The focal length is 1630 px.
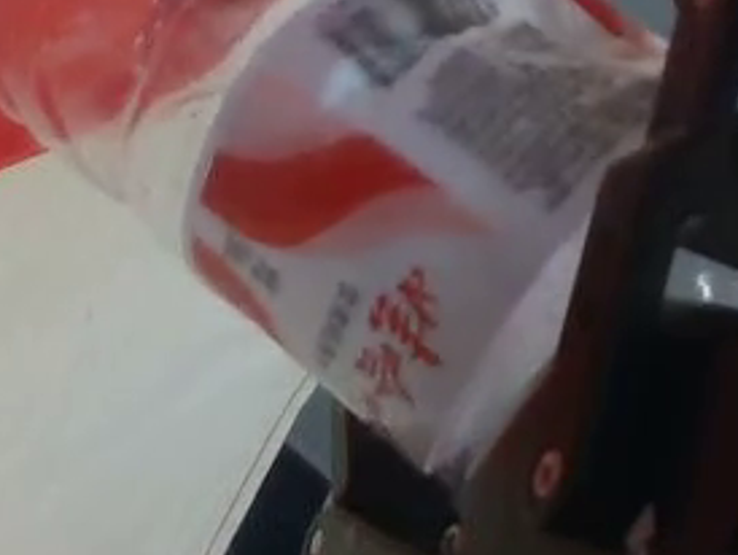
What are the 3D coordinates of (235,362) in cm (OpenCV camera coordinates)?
(-5.4, 3.5, 66.4)

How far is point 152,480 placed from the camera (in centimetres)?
67.7

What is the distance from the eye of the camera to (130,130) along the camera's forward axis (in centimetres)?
22.6

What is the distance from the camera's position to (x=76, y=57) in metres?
0.234

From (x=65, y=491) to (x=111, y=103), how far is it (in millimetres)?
396

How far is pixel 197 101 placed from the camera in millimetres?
217

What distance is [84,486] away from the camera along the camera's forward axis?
615mm

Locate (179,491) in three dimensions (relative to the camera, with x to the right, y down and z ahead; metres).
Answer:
(-0.084, 0.094, 0.716)

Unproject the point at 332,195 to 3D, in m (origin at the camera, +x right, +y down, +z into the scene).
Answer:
(-0.005, -0.010, 0.205)

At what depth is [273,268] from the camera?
0.208 metres

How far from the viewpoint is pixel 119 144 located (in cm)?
22.9

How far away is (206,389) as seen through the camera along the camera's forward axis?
0.659m

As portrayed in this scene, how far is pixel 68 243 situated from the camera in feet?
1.560
